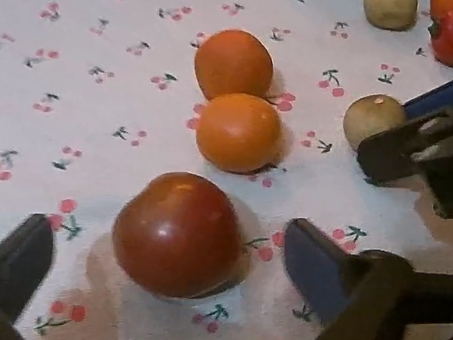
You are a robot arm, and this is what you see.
If a robot mixed up left and right and fetched what it thought was the left one of the small tan round fruit at (369, 116) and the orange fruit at (237, 128) in this image, which would it bring, the small tan round fruit at (369, 116) or the orange fruit at (237, 128)?
A) the orange fruit
B) the small tan round fruit

B

With x counting up from the image's left edge, would assigning the small tan round fruit at (369, 116)'s x to the orange fruit at (237, 128) by mistake give an x that is too large or too small?
A) too large
B) too small

A

